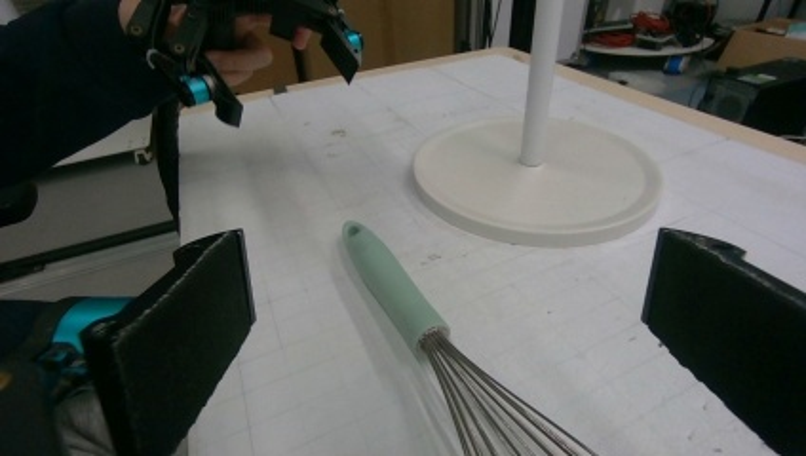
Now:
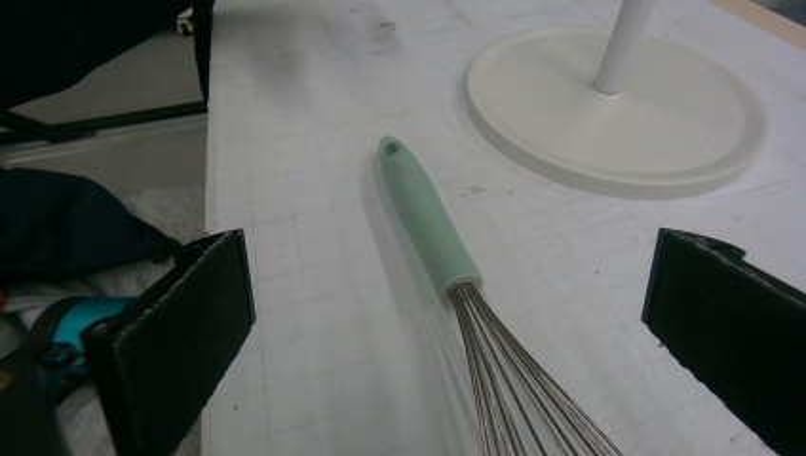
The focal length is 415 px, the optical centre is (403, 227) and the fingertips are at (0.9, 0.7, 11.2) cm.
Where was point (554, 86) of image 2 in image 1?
[487, 165]
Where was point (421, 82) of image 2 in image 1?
[373, 175]
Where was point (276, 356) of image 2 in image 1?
[265, 430]
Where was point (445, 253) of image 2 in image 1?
[413, 310]
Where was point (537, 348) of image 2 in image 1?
[508, 385]
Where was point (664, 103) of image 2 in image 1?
[578, 168]
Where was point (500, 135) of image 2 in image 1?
[448, 209]
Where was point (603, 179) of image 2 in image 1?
[540, 233]
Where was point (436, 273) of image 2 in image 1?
[407, 329]
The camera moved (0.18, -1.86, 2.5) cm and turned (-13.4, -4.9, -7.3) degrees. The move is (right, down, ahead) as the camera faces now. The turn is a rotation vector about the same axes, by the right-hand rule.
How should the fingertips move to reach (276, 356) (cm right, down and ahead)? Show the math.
Same point in image 1: (265, 430)
Lens distortion: small
Corrected for the turn = (265, 430) rotated by (13.4, 4.9, 7.3) degrees = (296, 302)
Shift in y = 302 - 356 = -54 px
Pixels from centre = 302 - 227 = 75 px
Depth = (focal length * move down - pixels from centre * move ahead) / shift = (415 * (-1.86) - 75 * 2.5) / (-54) = (-771.9 - 187.5) / (-54) = -959.4 / (-54) = 17.8 cm
Right of the camera = (x - centre x) * depth / focal length = (276 - 403) * 17.8 / 415 = -5.4 cm
Down from the camera = (y - centre y) * depth / focal length = (356 - 227) * 17.8 / 415 = 5.5 cm
From the fingertips = (right, down, depth) - fingertips = (-5.4, 5.5, 17.8) - (0.9, 0.7, 11.2) = (-6.3, 4.8, 6.6) cm
Would the fingertips close on that exact spot? no
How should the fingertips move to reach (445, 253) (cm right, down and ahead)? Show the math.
Same point in image 1: (413, 310)
Lens distortion: small
Corrected for the turn = (413, 310) rotated by (13.4, 4.9, 7.3) degrees = (444, 215)
Shift in y = 215 - 253 = -38 px
Pixels from centre = 215 - 227 = -12 px
Depth = (focal length * move down - pixels from centre * move ahead) / shift = (415 * (-1.86) - (-12) * 2.5) / (-38) = (-771.9 - (-30)) / (-38) = -741.9 / (-38) = 19.5 cm
Right of the camera = (x - centre x) * depth / focal length = (445 - 403) * 19.5 / 415 = 2.0 cm
Down from the camera = (y - centre y) * depth / focal length = (253 - 227) * 19.5 / 415 = 1.2 cm
From the fingertips = (right, down, depth) - fingertips = (2.0, 1.2, 19.5) - (0.9, 0.7, 11.2) = (1.1, 0.5, 8.3) cm
Would the fingertips close on that exact spot? no
